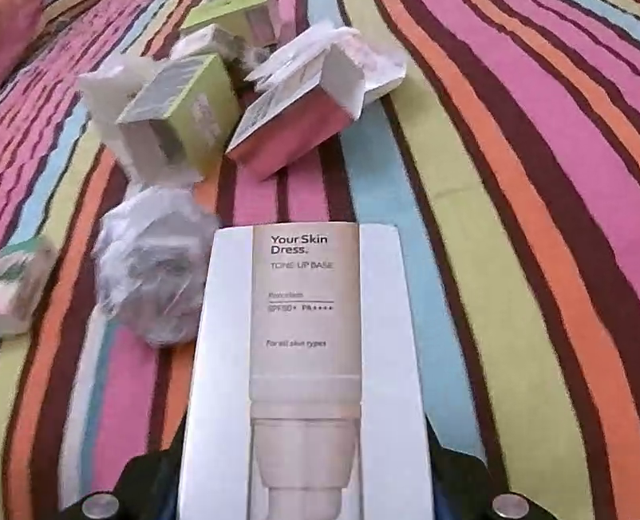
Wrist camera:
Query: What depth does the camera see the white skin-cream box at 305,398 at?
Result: roughly 9.4cm
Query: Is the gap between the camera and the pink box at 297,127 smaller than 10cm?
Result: no
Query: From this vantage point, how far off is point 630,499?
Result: roughly 13.4cm
